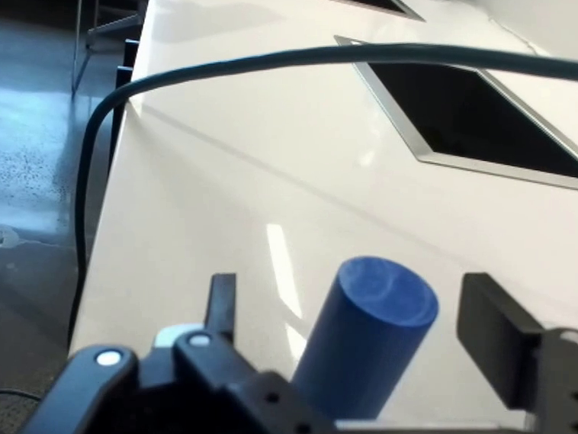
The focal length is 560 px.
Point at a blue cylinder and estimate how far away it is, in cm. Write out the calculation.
Position in the image: (368, 337)
Opposite edges: (319, 314), (407, 366)
Size in pixels = √((407 − 319)² + (366 − 314)²) = 102 px
Physical size ≈ 2.6 cm
Depth = focal length × physical size ÷ size in pixels = 560 × 2.6 ÷ 102 = 14.3 cm
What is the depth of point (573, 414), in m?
0.091
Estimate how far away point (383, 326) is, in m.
0.134
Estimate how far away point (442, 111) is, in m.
0.469
